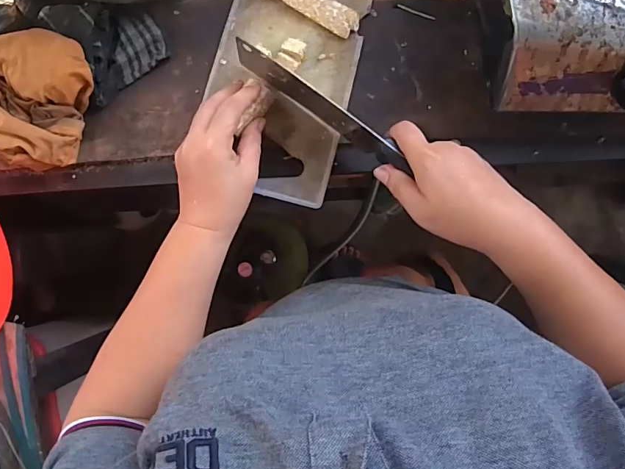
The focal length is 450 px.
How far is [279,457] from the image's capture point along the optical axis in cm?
20.1

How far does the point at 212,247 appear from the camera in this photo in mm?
373

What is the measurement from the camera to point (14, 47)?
0.358m

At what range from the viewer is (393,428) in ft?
0.696

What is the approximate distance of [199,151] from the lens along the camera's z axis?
35.2 cm

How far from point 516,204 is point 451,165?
5.6 cm

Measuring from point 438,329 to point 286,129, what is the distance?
0.831 ft

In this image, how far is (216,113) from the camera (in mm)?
358

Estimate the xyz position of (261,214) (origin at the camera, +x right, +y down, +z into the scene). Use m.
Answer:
(-0.123, -0.048, 1.090)

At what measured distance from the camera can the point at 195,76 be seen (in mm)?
430

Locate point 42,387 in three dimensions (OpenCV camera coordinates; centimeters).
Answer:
(-38.5, 23.6, 54.9)

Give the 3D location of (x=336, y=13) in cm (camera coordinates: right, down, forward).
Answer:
(2.8, -21.3, 40.4)

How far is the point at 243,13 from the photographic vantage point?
42.5cm

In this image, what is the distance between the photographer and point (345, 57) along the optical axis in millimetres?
418

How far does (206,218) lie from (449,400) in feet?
0.784

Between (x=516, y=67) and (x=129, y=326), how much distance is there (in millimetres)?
382
